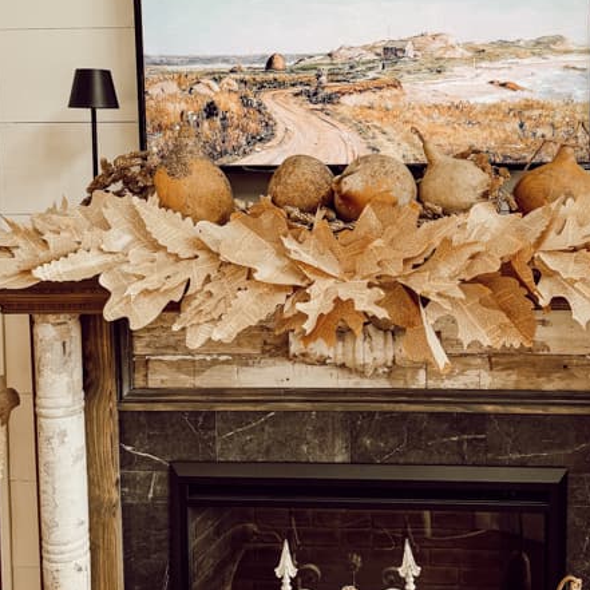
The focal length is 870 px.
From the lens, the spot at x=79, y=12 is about 2.012 meters away.
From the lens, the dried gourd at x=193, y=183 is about 1.585 meters away.
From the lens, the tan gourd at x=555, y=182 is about 1.587 meters away.
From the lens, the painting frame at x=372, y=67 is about 1.943 meters away.
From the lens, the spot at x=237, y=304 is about 1.477 meters away.
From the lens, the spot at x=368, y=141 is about 1.943 meters away.
